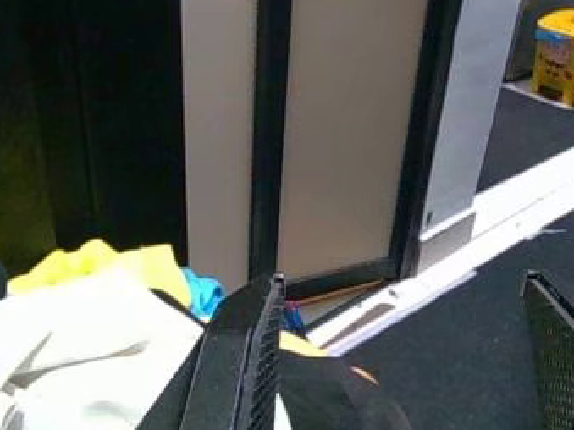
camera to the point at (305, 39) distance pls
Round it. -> Around 102 centimetres.
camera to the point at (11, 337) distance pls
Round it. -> Around 30 centimetres.
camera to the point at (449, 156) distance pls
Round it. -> Around 129 centimetres.
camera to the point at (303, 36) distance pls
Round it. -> Around 101 centimetres.
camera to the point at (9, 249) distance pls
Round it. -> Around 51 centimetres.
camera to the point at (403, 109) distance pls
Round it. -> Around 117 centimetres.
